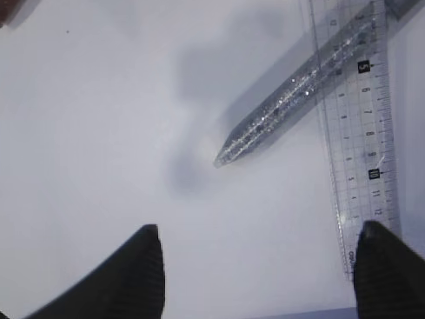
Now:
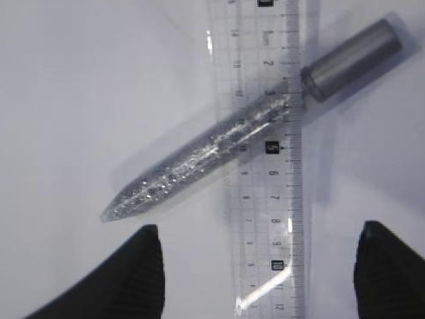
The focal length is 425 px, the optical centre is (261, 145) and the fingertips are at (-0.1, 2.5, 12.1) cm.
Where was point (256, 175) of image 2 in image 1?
[351, 94]
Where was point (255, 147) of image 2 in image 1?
[349, 69]
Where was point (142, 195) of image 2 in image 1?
[251, 134]
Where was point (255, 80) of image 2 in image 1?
[347, 8]
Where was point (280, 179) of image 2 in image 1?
[371, 94]
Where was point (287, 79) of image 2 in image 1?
[373, 2]
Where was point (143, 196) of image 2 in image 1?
[251, 135]
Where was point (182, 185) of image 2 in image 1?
[287, 118]
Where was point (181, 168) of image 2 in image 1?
[285, 101]
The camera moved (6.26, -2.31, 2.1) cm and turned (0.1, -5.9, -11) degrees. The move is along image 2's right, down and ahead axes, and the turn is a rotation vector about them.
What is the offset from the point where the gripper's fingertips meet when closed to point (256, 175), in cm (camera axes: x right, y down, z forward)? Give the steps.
Same point in image 1: (351, 94)
Lens distortion: small
Without the rotation = (351, 94) rotated by (-0.1, 5.9, 11) degrees = (406, 116)
Parallax in x = 406 - 256 = 150 px
Pixels from centre = 406 - 261 = 145 px
Depth = (focal length * move right - pixels from centre * move ahead) / parallax = (425 * 6.26 - 145 * 2.1) / 150 = (2660.5 - 304.5) / 150 = 2356 / 150 = 15.7 cm
Right of the camera = (x - centre x) * depth / focal length = (256 - 261) * 15.7 / 425 = -0.2 cm
Down from the camera = (y - centre y) * depth / focal length = (175 - 145) * 15.7 / 425 = 1.1 cm
Offset = (right, down, depth) - fingertips = (-0.2, 1.1, 15.7) - (-0.1, 2.5, 12.1) = (-0.1, -1.4, 3.6) cm
Between the fingers? no
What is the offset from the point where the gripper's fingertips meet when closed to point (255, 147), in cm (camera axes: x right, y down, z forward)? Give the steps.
Same point in image 1: (349, 69)
Lens distortion: small
Without the rotation = (349, 69) rotated by (-0.1, 5.9, 11) degrees = (409, 91)
Parallax in x = 409 - 255 = 154 px
Pixels from centre = 409 - 261 = 148 px
Depth = (focal length * move right - pixels from centre * move ahead) / parallax = (425 * 6.26 - 148 * 2.1) / 154 = (2660.5 - 310.8) / 154 = 2349.7 / 154 = 15.3 cm
Right of the camera = (x - centre x) * depth / focal length = (255 - 261) * 15.3 / 425 = -0.2 cm
Down from the camera = (y - centre y) * depth / focal length = (147 - 145) * 15.3 / 425 = 0.1 cm
Offset = (right, down, depth) - fingertips = (-0.2, 0.1, 15.3) - (-0.1, 2.5, 12.1) = (-0.1, -2.4, 3.2) cm
Between the fingers? no
